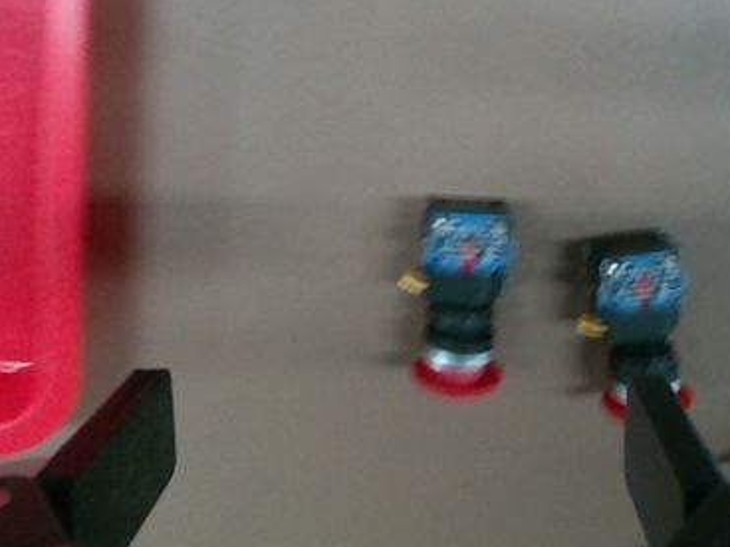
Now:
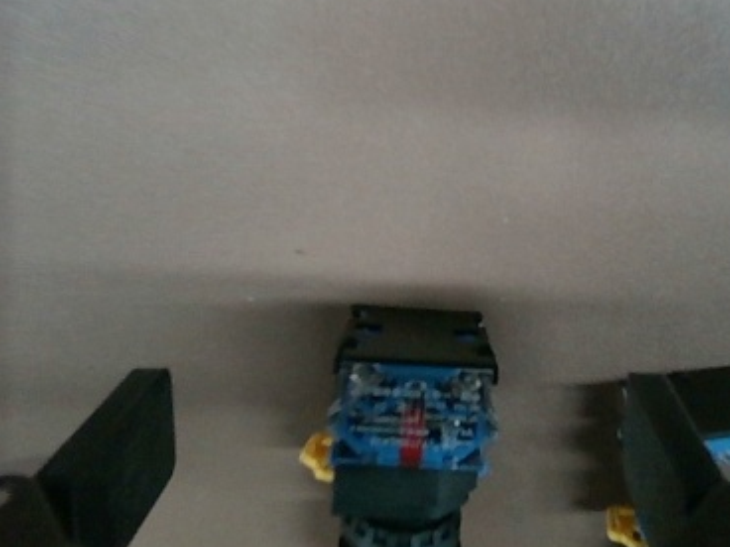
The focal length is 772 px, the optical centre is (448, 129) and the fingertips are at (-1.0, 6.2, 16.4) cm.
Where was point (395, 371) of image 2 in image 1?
[460, 217]
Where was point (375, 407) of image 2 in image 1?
[448, 238]
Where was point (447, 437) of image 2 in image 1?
[487, 255]
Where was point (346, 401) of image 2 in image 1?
[432, 236]
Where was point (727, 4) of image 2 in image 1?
[638, 17]
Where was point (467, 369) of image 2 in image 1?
[499, 215]
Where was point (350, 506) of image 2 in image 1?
[433, 298]
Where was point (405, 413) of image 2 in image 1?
[465, 242]
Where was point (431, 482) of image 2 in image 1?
[477, 284]
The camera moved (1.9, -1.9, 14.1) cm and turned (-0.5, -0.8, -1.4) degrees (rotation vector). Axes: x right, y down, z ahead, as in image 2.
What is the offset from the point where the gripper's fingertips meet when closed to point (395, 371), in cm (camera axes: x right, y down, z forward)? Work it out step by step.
Match in image 1: (460, 217)
Lens distortion: small
Without the rotation = (460, 217) rotated by (0.5, 0.8, 1.4) degrees = (469, 211)
Disparity in y = 211 - 371 = -160 px
Pixels from centre = 211 - 129 = 82 px
Depth = (focal length * move down - pixels from centre * move ahead) / disparity = (772 * (-1.9) - 82 * 14.1) / (-160) = (-1466.8 - 1156.2) / (-160) = -2623 / (-160) = 16.4 cm
Right of the camera = (x - centre x) * depth / focal length = (395 - 448) * 16.4 / 772 = -1.1 cm
Down from the camera = (y - centre y) * depth / focal length = (371 - 129) * 16.4 / 772 = 5.1 cm
Offset = (right, down, depth) - fingertips = (-1.1, 5.1, 16.4) - (-1.0, 6.2, 16.4) = (-0.1, -1.1, 0.0) cm
Between the fingers? maybe
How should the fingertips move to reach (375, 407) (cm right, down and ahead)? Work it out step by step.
Match in image 1: (448, 238)
Lens distortion: small
Without the rotation = (448, 238) rotated by (0.5, 0.8, 1.4) degrees = (456, 231)
Disparity in y = 231 - 407 = -176 px
Pixels from centre = 231 - 129 = 102 px
Depth = (focal length * move down - pixels from centre * move ahead) / disparity = (772 * (-1.9) - 102 * 14.1) / (-176) = (-1466.8 - 1438.2) / (-176) = -2905 / (-176) = 16.5 cm
Right of the camera = (x - centre x) * depth / focal length = (375 - 448) * 16.5 / 772 = -1.6 cm
Down from the camera = (y - centre y) * depth / focal length = (407 - 129) * 16.5 / 772 = 5.9 cm
Offset = (right, down, depth) - fingertips = (-1.6, 5.9, 16.5) - (-1.0, 6.2, 16.4) = (-0.6, -0.3, 0.1) cm
Between the fingers? yes
